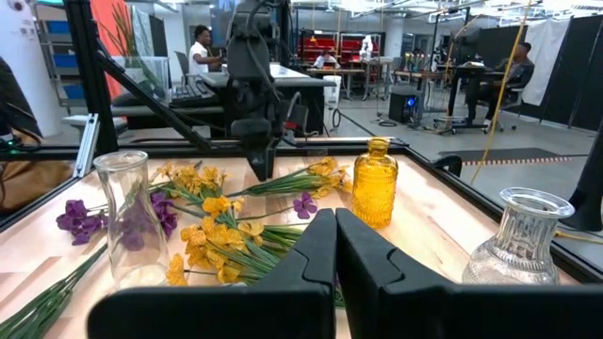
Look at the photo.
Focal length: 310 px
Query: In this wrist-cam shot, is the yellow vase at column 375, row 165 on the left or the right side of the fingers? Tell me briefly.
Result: right
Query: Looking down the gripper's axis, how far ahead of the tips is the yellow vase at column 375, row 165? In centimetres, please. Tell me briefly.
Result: 32.5 cm.
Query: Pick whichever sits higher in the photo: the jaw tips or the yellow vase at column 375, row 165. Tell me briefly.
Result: In the photo, the yellow vase at column 375, row 165 appears higher than the jaw tips.
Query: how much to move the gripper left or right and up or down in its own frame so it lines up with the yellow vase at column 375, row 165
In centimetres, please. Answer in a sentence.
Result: You'd move 9.5 cm to the right and 9.4 cm down.
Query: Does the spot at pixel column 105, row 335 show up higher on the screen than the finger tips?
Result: No.
